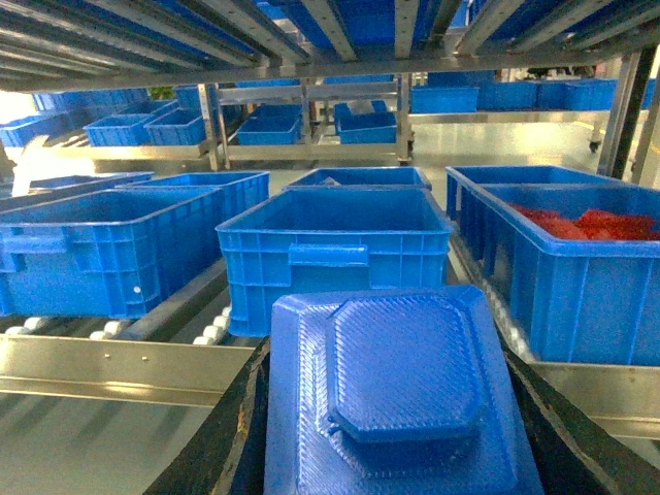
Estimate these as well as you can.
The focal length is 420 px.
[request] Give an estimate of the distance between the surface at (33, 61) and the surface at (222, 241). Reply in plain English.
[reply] The distance of the surface at (33, 61) from the surface at (222, 241) is about 0.932 m.
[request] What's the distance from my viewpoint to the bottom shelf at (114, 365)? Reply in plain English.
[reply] The camera's distance to the bottom shelf at (114, 365) comes out to 0.572 m.
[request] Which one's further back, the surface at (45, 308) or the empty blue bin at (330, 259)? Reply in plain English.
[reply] Given the surface at (45, 308) and the empty blue bin at (330, 259), the farther one from the lens is the surface at (45, 308).
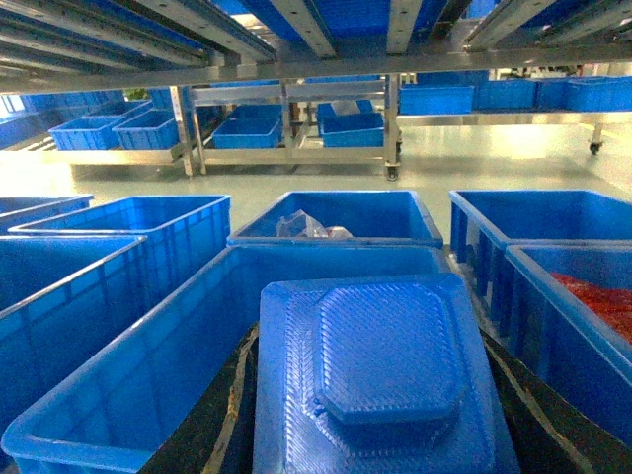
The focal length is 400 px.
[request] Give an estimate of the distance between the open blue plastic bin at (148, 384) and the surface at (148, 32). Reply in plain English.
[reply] The distance of the open blue plastic bin at (148, 384) from the surface at (148, 32) is about 0.604 m.
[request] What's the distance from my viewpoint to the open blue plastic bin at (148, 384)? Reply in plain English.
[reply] The camera's distance to the open blue plastic bin at (148, 384) comes out to 0.375 m.
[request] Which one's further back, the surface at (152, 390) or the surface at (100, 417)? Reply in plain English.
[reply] Given the surface at (152, 390) and the surface at (100, 417), the farther one from the lens is the surface at (152, 390).
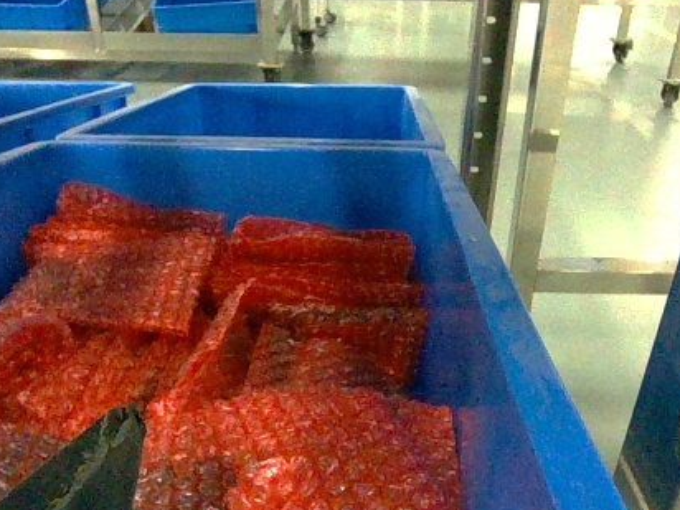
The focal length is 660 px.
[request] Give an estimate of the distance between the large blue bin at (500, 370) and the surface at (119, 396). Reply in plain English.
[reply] The distance of the large blue bin at (500, 370) from the surface at (119, 396) is about 0.214 m.
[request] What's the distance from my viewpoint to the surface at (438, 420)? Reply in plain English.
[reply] The camera's distance to the surface at (438, 420) comes out to 0.297 m.
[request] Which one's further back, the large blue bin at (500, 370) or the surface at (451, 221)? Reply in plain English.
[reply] Given the large blue bin at (500, 370) and the surface at (451, 221), the farther one from the lens is the surface at (451, 221).
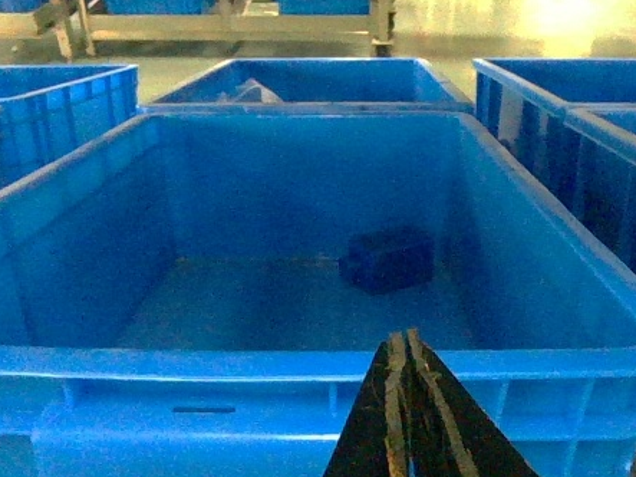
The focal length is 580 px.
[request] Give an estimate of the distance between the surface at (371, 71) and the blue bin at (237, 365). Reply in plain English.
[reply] The distance of the surface at (371, 71) from the blue bin at (237, 365) is about 0.858 m.
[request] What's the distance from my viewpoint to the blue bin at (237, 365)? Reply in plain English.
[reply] The camera's distance to the blue bin at (237, 365) comes out to 0.172 m.
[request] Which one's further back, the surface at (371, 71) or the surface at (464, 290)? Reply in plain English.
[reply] Given the surface at (371, 71) and the surface at (464, 290), the farther one from the lens is the surface at (371, 71).
